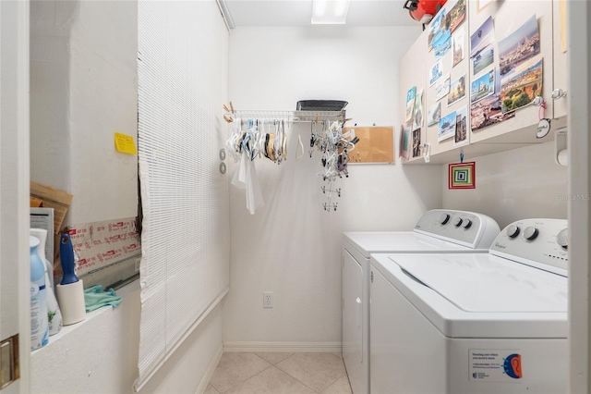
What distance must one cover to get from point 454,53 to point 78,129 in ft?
5.39

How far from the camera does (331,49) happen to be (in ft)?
6.27

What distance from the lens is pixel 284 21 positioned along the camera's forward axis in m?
1.86

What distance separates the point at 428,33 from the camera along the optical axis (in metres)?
1.39

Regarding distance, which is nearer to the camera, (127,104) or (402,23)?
(127,104)

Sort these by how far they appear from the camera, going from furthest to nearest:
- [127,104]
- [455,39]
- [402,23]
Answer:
1. [402,23]
2. [455,39]
3. [127,104]

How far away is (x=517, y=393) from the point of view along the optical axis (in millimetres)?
511

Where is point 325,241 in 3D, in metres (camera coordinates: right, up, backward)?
(0.25, -0.37, -1.91)

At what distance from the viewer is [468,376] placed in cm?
53

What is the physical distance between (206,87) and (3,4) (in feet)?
3.48

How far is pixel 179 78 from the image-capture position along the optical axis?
1.12 meters

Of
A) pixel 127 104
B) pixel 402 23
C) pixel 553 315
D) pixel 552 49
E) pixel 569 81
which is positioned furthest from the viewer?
pixel 402 23

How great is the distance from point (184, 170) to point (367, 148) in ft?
4.54

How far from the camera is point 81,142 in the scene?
0.78 meters

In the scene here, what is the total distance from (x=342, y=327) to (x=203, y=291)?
1.14m

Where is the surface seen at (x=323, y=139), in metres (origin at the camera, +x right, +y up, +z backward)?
(0.20, 0.40, -1.63)

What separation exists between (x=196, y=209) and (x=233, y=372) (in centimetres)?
123

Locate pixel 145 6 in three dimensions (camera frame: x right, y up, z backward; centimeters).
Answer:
(-56, 71, -86)

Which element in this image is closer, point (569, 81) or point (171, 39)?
point (569, 81)

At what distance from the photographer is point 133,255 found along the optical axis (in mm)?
1021

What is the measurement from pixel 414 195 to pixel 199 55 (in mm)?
1816

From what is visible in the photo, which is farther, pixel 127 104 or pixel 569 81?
pixel 127 104

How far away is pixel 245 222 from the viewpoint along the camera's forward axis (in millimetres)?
1923
